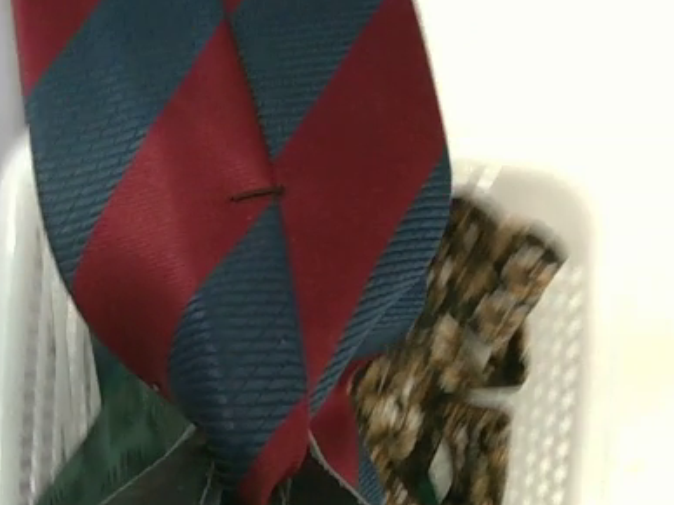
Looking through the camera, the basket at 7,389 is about 12.6 inches away.
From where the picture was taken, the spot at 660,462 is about 15.9 inches away.
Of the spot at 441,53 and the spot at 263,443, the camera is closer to the spot at 263,443.
